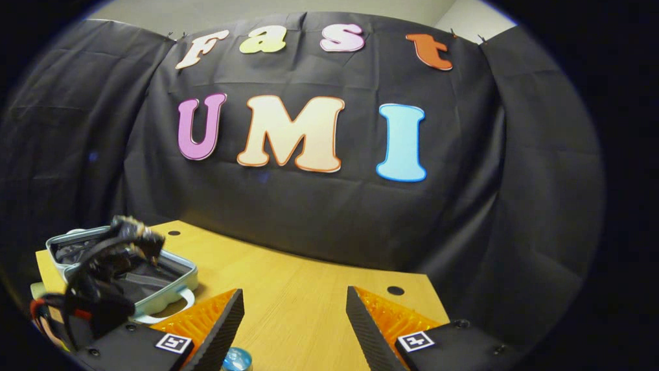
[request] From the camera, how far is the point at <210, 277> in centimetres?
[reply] About 44.6cm.
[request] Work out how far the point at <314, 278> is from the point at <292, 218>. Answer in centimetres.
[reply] Roughly 26.2cm.
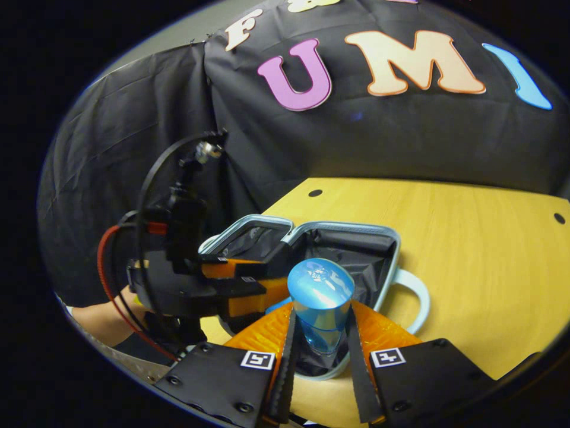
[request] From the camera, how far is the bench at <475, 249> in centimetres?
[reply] About 24.1cm.
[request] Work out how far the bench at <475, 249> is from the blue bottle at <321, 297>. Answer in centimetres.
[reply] Roughly 41.0cm.
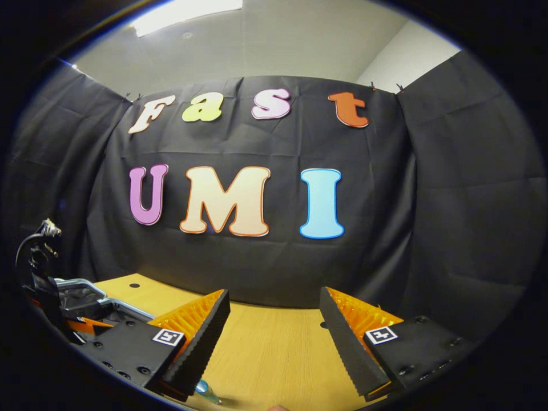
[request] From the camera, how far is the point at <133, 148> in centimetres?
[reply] About 76.1cm.
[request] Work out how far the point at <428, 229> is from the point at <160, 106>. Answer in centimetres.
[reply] Roughly 159.3cm.
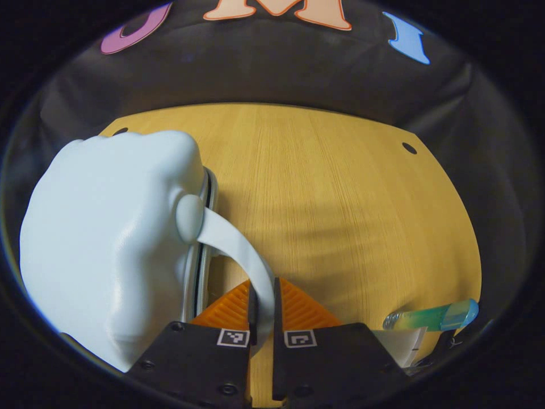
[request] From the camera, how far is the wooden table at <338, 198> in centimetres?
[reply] About 23.3cm.
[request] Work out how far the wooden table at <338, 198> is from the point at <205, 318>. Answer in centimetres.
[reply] Roughly 21.6cm.
